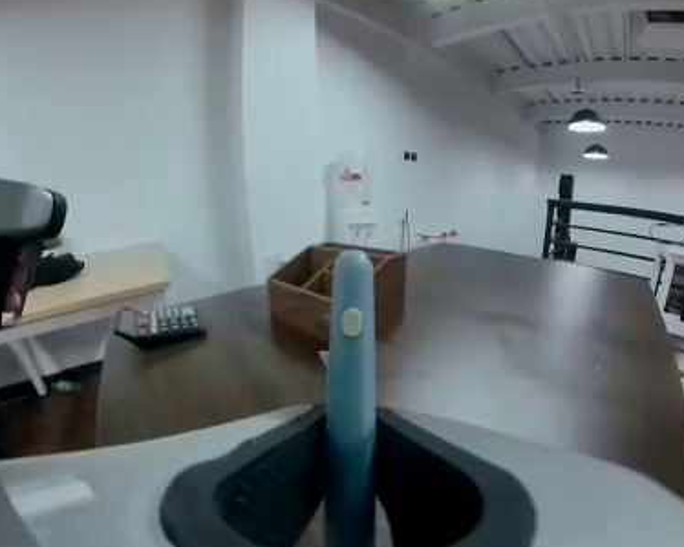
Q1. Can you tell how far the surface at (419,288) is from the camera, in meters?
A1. That's 0.570 meters.

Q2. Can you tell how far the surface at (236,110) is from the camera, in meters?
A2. That's 1.388 meters.

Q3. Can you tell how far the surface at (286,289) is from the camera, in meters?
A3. That's 0.399 meters.

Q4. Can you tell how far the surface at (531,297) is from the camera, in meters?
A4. That's 0.496 meters.

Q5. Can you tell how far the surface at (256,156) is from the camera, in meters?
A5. That's 1.452 meters.

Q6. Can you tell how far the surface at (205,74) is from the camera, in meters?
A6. That's 1.331 meters.

